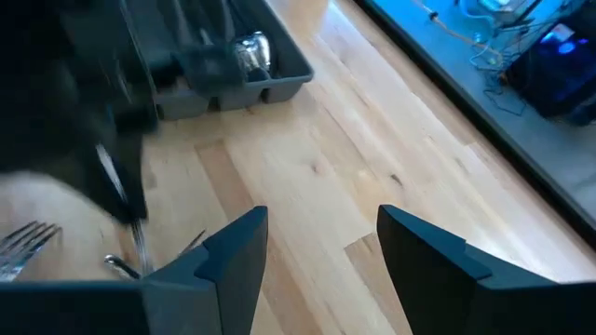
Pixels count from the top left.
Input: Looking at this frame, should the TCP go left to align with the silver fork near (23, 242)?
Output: yes
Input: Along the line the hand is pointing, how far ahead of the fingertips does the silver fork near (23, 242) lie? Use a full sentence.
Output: The axial distance from the jaws to the silver fork near (23, 242) is 9.3cm.
